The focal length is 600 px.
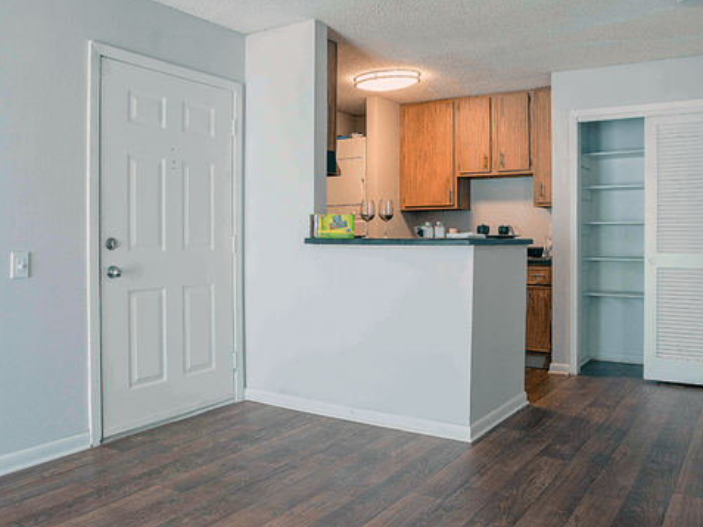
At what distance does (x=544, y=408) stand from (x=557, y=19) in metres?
2.53

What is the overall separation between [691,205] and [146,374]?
4042 millimetres

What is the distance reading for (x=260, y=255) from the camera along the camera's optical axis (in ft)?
13.6

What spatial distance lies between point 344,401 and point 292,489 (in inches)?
43.3

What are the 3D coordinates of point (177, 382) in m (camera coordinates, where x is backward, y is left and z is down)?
(-3.80, 1.07, 0.73)

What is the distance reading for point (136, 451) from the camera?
3.22 metres

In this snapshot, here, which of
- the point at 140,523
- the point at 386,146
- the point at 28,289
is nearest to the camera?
the point at 140,523

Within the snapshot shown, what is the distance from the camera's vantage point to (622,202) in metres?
5.50

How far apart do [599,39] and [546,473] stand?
9.88 feet

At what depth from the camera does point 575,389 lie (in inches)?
174

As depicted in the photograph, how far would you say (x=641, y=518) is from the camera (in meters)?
2.29

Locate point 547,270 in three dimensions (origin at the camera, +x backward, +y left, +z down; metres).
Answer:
(-5.16, -1.71, 0.06)

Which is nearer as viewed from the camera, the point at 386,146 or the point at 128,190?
the point at 128,190

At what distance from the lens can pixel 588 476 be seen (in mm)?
2735

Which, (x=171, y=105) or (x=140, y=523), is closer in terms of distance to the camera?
(x=140, y=523)

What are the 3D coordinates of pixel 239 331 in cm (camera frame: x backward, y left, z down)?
(-420, 77, 47)

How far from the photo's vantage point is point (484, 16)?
12.5ft

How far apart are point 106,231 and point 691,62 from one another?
4.26 m

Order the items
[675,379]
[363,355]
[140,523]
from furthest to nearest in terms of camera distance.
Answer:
[675,379] > [363,355] > [140,523]

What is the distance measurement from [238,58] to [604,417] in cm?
340

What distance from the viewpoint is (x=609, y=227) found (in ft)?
18.3

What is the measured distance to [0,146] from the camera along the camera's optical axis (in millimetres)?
2958
